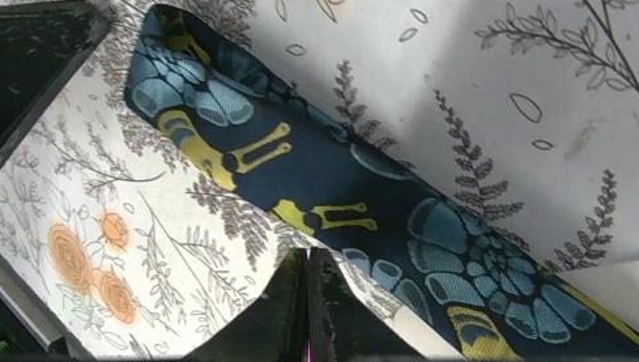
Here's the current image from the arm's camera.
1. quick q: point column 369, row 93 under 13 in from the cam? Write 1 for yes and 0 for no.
1
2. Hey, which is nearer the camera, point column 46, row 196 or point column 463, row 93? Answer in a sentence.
Out of point column 46, row 196 and point column 463, row 93, closest to the camera is point column 463, row 93.
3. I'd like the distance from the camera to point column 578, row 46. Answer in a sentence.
The range from the camera to point column 578, row 46 is 4.7 in.
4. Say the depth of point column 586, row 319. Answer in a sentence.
Measured from the camera, point column 586, row 319 is 5.0 in away.
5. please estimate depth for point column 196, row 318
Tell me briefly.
The depth of point column 196, row 318 is 9.3 in.
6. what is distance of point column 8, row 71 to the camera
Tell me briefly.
Point column 8, row 71 sits 7.4 in from the camera.
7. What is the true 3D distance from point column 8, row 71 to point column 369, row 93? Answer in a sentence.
As the crow flies, point column 8, row 71 to point column 369, row 93 is 4.9 in.
